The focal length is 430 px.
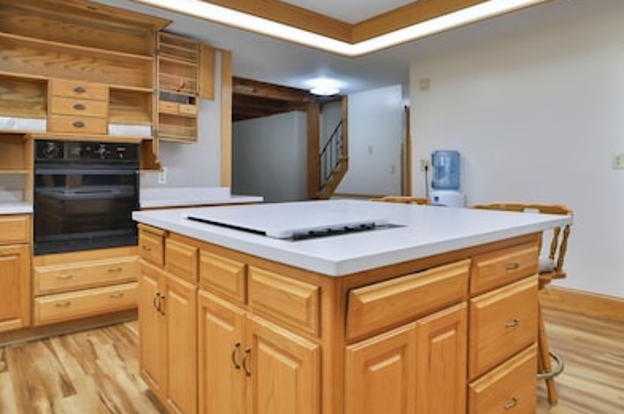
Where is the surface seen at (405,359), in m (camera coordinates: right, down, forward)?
(0.27, 0.43, 1.25)

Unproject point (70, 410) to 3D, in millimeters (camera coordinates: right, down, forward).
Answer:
(-1150, 956, 2152)

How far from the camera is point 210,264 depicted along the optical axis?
152 centimetres

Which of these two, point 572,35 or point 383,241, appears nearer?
point 383,241

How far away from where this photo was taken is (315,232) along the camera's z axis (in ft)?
4.45

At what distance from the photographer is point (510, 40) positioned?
372cm

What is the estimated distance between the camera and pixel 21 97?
323 centimetres

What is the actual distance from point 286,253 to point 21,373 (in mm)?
2302

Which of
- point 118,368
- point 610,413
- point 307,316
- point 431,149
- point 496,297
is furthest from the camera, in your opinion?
point 431,149

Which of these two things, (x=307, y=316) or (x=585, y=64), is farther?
(x=585, y=64)

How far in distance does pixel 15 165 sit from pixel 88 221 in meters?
0.72

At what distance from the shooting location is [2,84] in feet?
10.3

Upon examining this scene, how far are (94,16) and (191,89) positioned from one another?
38.2 inches

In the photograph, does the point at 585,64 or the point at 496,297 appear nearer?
the point at 496,297

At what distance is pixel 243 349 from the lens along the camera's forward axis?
1.37 m

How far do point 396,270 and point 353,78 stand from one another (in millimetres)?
4548

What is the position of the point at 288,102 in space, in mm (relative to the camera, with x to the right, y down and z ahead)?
(-391, -1765, 6954)

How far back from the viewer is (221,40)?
3.84 m

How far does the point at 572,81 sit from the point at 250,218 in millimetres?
3106

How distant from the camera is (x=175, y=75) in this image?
3.86 meters

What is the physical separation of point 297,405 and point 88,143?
2.82 meters

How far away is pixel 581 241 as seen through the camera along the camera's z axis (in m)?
3.43

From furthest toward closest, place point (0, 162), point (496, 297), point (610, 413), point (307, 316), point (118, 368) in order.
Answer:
1. point (0, 162)
2. point (118, 368)
3. point (610, 413)
4. point (496, 297)
5. point (307, 316)
